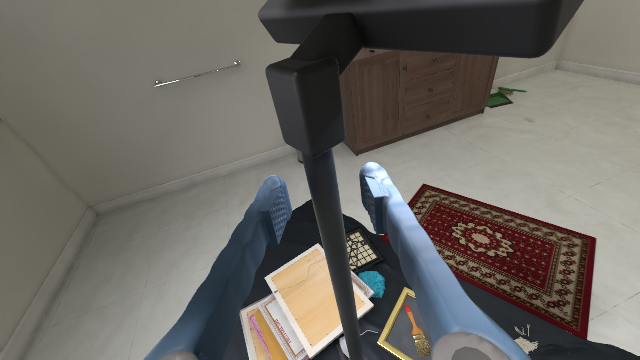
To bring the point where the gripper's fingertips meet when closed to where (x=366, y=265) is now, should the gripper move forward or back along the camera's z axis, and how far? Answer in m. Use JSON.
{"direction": "forward", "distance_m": 1.200}

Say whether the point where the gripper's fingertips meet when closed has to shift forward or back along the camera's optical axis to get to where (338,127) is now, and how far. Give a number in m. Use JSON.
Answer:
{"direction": "back", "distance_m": 0.043}

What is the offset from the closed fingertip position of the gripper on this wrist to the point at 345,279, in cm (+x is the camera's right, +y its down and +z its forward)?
(1.9, 7.7, 4.3)

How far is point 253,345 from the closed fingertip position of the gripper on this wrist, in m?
1.242

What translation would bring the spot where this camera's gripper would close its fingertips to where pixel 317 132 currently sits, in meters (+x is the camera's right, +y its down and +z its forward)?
(-0.004, -0.031, -0.051)

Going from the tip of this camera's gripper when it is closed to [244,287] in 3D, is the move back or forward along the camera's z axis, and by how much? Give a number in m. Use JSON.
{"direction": "back", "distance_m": 0.064}

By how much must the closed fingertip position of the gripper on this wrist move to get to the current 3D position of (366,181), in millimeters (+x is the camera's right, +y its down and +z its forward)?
(25, -7, -23)

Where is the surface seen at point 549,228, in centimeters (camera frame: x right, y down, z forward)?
(125.8, 26.6, 140.3)

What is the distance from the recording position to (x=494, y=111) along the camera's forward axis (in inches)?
98.77

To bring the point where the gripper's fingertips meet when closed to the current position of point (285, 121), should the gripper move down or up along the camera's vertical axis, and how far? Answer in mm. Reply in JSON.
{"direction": "up", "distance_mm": 38}

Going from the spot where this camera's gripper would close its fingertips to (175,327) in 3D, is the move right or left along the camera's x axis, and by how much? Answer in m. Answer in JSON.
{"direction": "left", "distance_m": 0.050}

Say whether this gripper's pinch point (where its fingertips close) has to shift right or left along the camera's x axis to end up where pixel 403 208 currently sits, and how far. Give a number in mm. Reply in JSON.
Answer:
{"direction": "right", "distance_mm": 37}

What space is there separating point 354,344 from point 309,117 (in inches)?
11.50

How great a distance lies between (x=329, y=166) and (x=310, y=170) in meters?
0.011

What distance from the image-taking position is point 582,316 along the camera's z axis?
1059 millimetres

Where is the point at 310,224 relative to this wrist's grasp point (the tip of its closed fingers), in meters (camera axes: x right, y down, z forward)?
(-0.066, 0.289, 1.530)

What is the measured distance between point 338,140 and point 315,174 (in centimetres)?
2.5

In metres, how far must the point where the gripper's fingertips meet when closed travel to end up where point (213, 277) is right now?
0.092

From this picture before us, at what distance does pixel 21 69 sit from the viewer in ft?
5.111

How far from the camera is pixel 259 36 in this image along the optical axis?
1.883m
